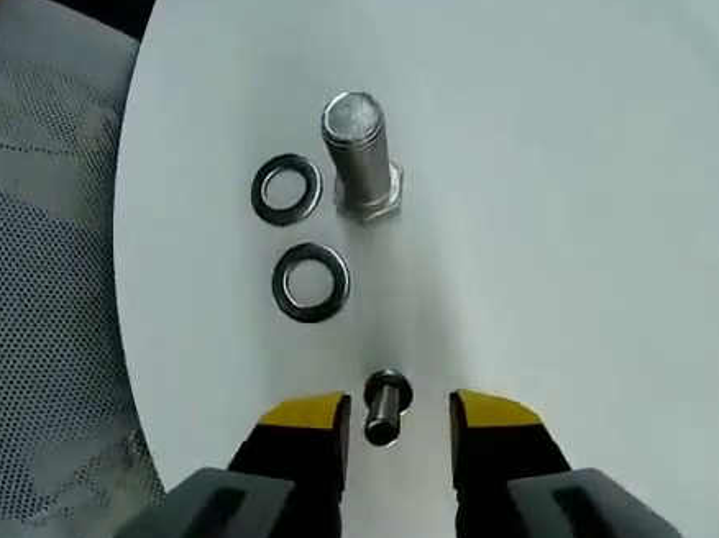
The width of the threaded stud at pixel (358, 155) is 18 mm.
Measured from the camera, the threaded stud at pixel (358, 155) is 101 mm away.
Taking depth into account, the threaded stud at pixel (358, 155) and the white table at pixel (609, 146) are 150 mm apart.
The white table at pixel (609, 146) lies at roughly 163 mm from the camera.
